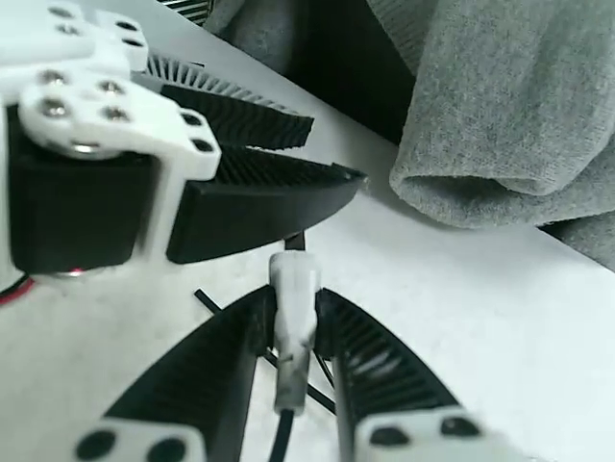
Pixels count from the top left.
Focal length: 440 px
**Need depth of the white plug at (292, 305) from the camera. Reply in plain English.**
Looking through the camera, the white plug at (292, 305) is about 12.1 centimetres away.

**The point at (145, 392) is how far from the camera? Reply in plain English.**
The point at (145, 392) sits 8.5 centimetres from the camera.

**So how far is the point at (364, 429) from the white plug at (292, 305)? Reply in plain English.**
Straight-line distance, the point at (364, 429) to the white plug at (292, 305): 4.9 centimetres.

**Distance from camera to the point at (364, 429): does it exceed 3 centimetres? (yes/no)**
yes

